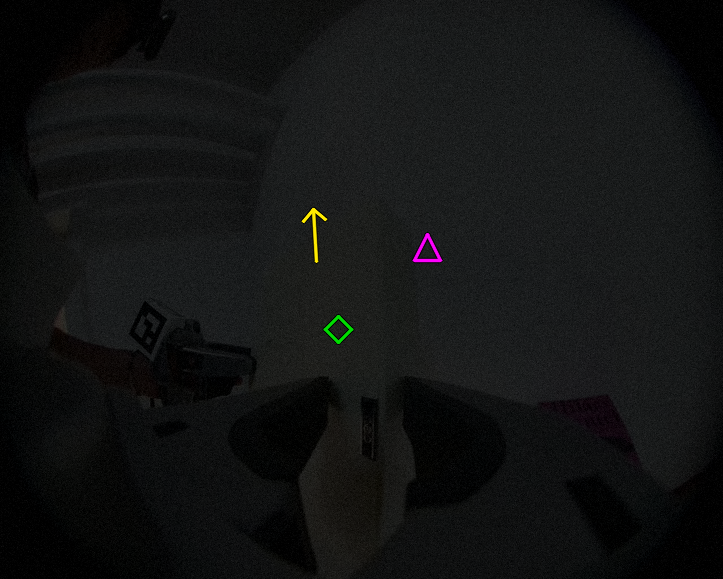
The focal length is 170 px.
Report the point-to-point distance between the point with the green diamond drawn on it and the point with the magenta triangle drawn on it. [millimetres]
280

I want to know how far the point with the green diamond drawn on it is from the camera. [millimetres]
125

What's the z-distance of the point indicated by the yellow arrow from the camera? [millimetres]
515

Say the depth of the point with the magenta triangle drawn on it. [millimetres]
330

